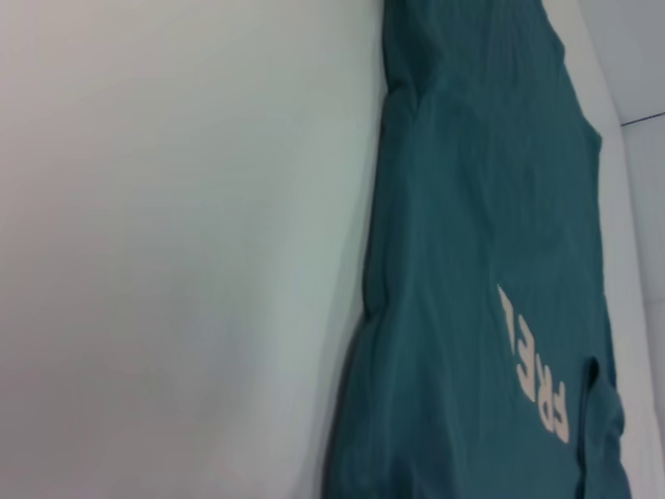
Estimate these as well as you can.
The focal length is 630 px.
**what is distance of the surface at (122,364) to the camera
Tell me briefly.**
About 15.0 centimeters.

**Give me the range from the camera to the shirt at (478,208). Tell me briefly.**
Roughly 39.1 centimeters.

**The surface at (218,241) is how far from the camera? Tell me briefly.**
18.7 centimeters.

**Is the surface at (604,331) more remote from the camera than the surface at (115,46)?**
yes

